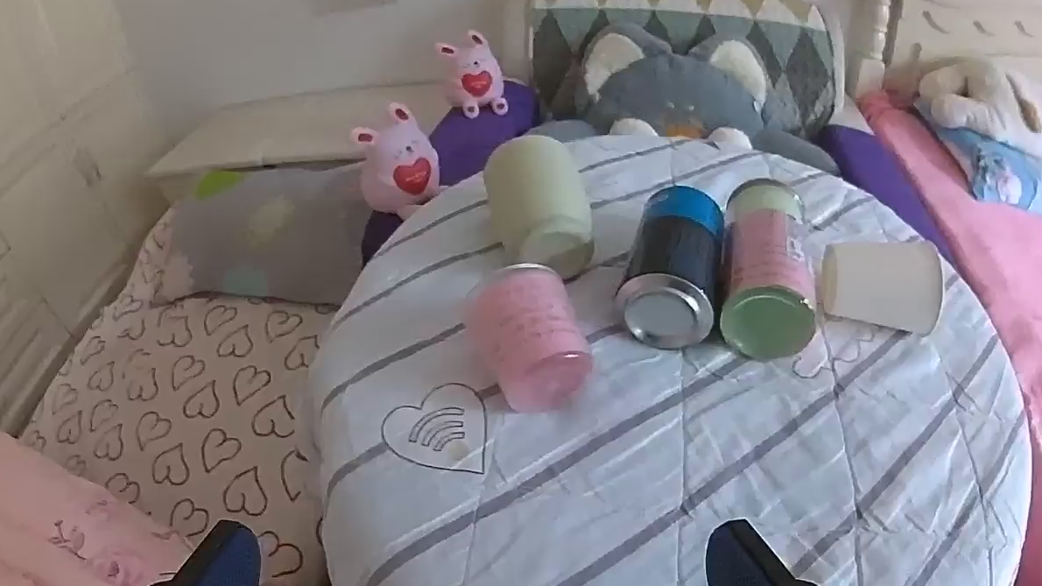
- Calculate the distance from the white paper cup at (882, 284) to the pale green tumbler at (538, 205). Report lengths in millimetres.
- 255 millimetres
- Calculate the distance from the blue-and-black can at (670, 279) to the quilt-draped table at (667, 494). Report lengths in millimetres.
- 125 millimetres
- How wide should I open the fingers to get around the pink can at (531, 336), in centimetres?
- 6 centimetres
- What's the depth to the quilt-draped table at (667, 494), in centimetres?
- 27 centimetres
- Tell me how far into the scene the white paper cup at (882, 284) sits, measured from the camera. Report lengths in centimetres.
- 30 centimetres
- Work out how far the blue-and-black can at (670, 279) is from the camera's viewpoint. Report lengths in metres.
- 0.30 metres
